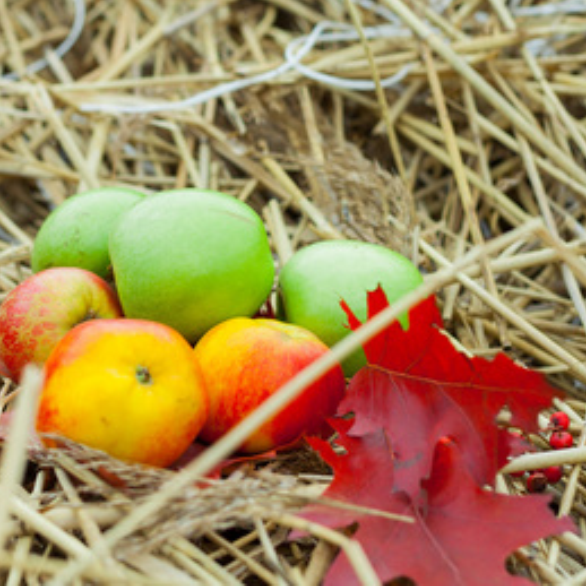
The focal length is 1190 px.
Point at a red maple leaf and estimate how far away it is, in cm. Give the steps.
Location: (440, 397)
Opposite edges: (349, 324), (537, 428)
Apparent size = √((537 - 349)² + (428 - 324)²) = 215 px
Physical size ≈ 9.2 cm
Distance = focal length × physical size / apparent size = 1190 × 9.2 / 215 = 50.9 cm
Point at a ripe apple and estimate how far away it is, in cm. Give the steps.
Location: (125, 390)
Opposite edges: (46, 372), (204, 410)
Apparent size = √((204 - 46)² + (410 - 372)²) = 163 px
Physical size ≈ 6.8 cm
Distance = focal length × physical size / apparent size = 1190 × 6.8 / 163 = 49.6 cm
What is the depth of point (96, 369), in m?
0.495
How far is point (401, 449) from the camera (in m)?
0.502
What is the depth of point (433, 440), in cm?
50.3
